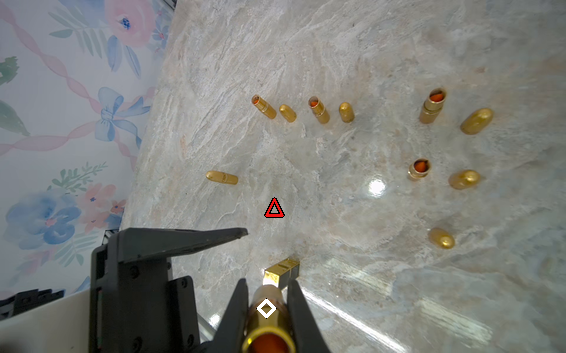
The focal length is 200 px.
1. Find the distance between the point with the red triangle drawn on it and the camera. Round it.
about 35 centimeters
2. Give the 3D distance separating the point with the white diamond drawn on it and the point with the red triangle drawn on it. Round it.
about 28 centimeters
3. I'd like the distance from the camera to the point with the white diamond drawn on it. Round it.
about 7 centimeters
